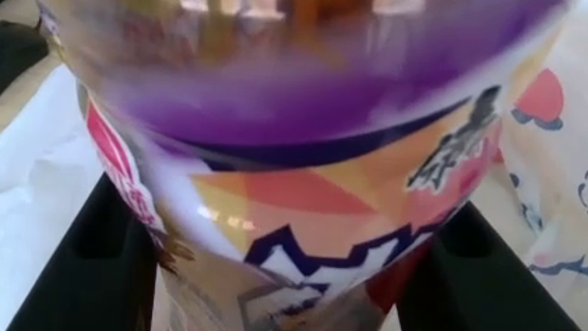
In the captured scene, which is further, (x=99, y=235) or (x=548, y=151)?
(x=548, y=151)

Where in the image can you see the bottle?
[320, 127]

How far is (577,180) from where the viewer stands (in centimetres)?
19.7

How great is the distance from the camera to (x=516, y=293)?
0.259 feet

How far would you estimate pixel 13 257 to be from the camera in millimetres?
100

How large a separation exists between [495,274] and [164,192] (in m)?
0.057

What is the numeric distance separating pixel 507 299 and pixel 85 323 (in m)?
0.065

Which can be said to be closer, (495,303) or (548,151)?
(495,303)

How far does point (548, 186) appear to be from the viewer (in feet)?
0.679

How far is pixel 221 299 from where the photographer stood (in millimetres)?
81

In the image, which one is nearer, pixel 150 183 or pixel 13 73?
pixel 150 183

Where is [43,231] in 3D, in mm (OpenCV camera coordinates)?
(-60, 16, 104)

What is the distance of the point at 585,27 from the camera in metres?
0.191

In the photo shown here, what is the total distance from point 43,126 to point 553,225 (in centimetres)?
19.5

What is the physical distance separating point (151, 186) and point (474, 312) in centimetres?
5.2

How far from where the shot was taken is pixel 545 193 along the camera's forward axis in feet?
0.679

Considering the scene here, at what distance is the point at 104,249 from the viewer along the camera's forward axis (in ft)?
0.271

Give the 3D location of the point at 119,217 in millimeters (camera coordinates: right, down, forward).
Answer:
(-35, 10, 88)
